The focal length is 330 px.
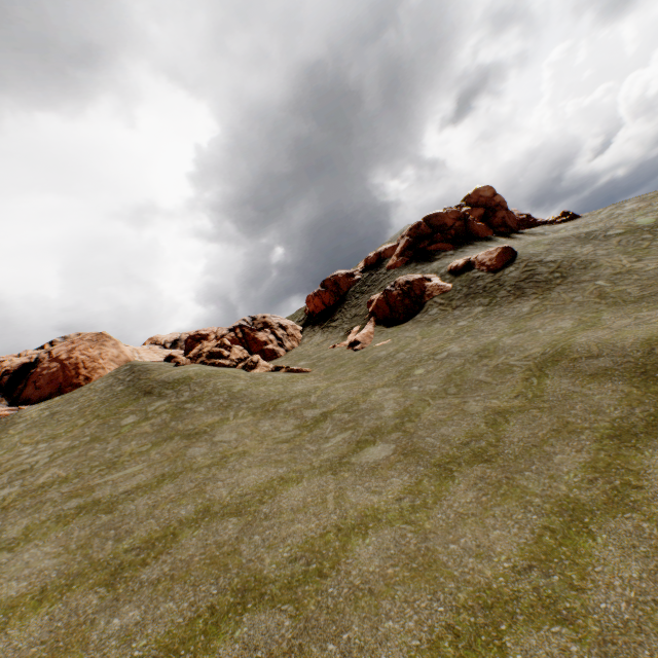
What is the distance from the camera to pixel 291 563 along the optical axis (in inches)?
284

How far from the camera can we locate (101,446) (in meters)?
15.2

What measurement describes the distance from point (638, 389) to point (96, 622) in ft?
48.7

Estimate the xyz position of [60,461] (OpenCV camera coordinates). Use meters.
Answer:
(-11.91, 5.85, 14.58)

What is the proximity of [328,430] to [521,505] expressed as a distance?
24.6ft

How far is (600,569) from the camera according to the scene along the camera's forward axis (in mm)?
5801

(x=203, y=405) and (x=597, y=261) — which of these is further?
(x=597, y=261)

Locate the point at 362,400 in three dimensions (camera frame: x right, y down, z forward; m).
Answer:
(1.57, 3.36, 15.48)

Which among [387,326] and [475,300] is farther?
[387,326]

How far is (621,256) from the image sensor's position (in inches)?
780

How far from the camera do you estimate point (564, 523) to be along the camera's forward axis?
6.82 metres

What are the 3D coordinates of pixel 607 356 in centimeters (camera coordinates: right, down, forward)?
(969, 95, 1146)

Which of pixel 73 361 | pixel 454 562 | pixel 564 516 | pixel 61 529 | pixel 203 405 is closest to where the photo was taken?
pixel 454 562

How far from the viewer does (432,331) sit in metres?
22.4

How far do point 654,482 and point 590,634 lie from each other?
12.9 feet

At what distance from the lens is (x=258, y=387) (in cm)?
1967

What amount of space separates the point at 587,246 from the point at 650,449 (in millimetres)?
19788

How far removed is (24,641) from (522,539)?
10.3 meters

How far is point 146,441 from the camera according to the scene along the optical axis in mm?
14852

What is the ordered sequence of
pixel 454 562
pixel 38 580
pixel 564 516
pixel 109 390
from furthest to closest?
1. pixel 109 390
2. pixel 38 580
3. pixel 564 516
4. pixel 454 562

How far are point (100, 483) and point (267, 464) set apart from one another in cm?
631

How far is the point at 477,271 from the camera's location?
25.7 m
